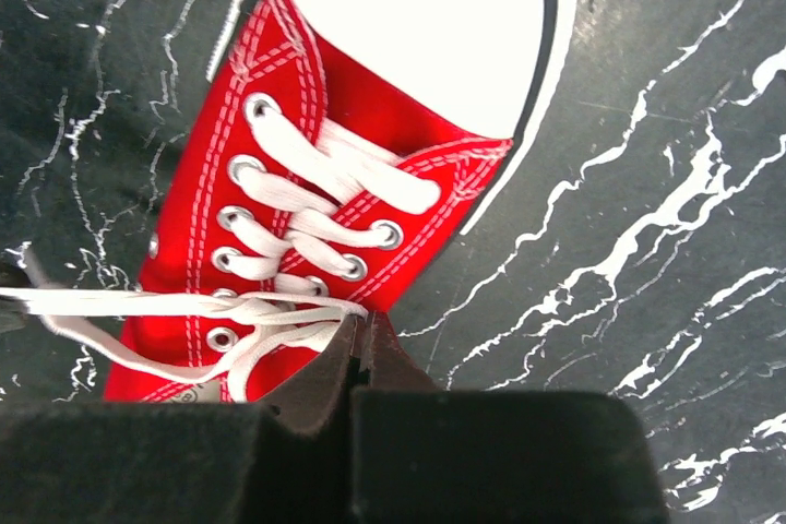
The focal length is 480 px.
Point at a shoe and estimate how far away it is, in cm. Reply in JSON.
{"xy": [378, 98], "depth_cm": 11.5}
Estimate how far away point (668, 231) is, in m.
0.181
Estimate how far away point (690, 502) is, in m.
0.288
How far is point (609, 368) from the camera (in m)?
0.224
